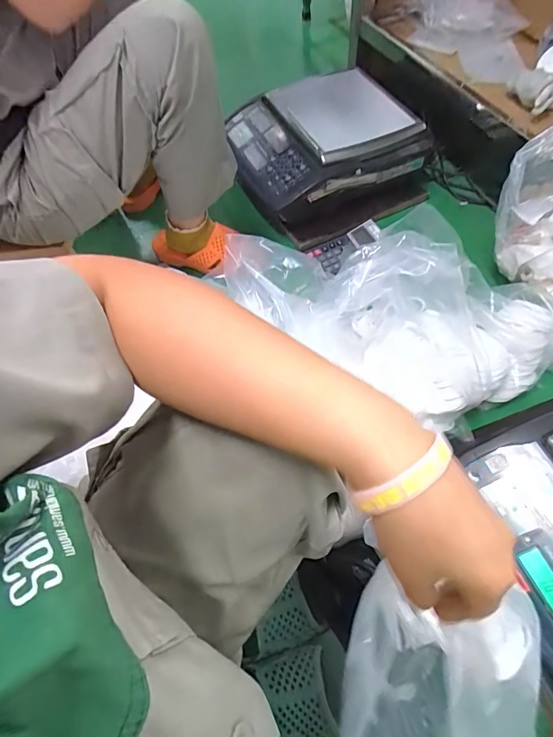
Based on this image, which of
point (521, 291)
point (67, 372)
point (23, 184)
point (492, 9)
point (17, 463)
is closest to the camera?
point (17, 463)

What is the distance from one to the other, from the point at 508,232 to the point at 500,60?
0.469 metres

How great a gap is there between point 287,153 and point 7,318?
0.822 meters

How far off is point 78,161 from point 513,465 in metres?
0.718

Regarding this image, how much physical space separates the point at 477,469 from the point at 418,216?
400mm

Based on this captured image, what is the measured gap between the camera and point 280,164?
0.877 m

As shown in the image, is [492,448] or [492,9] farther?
[492,9]

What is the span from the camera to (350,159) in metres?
0.833

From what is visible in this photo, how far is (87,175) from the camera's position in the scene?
0.597 m

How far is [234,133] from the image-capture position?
962 millimetres

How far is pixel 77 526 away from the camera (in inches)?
7.41

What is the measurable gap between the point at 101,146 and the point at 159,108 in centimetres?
10.3

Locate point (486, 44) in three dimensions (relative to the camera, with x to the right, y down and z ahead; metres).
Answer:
(0.451, -0.696, 0.904)

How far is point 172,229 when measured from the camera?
805mm

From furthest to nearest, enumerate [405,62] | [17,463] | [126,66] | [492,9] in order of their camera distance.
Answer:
[405,62] → [492,9] → [126,66] → [17,463]

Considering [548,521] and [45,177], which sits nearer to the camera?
[548,521]

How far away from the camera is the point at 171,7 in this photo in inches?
19.70

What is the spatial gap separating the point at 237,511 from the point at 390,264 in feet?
1.141

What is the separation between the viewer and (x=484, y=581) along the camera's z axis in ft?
0.640

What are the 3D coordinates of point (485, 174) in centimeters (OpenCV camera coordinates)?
(50.0, -46.5, 100.8)

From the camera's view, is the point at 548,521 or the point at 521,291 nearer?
the point at 548,521

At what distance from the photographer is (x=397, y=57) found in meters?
1.007

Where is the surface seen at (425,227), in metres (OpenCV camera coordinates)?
(0.241, -0.229, 0.679)
